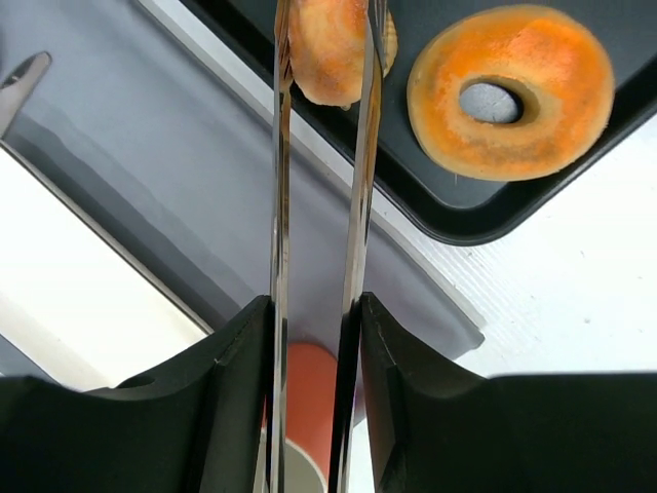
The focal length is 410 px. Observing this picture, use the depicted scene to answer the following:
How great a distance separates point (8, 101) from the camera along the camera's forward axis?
0.30 m

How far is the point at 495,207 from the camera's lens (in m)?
0.24

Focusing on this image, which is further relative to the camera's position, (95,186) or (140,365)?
(140,365)

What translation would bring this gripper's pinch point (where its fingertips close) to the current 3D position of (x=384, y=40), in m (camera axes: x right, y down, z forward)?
(0.027, -0.104, 0.014)

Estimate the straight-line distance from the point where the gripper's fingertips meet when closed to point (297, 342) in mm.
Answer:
170

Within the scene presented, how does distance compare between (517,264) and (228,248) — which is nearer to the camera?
(517,264)

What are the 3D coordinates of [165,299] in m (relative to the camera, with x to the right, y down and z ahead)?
(-0.118, 0.036, 0.290)

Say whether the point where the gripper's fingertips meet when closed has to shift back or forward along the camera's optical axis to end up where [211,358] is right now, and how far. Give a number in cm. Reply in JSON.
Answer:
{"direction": "back", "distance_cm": 6.2}

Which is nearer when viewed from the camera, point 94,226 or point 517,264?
point 517,264

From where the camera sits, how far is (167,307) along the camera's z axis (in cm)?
29.7

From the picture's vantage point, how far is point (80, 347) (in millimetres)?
348

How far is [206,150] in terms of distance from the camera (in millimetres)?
272

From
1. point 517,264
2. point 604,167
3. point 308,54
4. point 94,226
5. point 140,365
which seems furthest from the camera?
point 140,365

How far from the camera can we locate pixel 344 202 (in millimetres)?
260

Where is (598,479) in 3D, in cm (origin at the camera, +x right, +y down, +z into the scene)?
(1.9, 1.7, 2.9)

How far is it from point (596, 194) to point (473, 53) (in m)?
0.11

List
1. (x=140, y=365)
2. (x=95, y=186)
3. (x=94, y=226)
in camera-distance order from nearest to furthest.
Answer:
1. (x=94, y=226)
2. (x=95, y=186)
3. (x=140, y=365)

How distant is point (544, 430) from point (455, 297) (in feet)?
0.81

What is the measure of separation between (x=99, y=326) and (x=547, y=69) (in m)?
0.36

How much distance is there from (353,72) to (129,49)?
0.17 m

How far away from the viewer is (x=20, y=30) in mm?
274

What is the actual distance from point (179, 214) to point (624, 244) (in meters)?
0.29

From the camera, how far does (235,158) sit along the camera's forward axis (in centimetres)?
26.8

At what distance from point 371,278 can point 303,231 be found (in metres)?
0.06

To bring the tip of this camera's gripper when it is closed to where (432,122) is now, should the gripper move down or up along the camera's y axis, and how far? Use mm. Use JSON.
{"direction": "up", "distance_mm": 83}

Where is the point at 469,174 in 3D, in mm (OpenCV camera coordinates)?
(73, -39, 211)

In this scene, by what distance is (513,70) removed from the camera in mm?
188
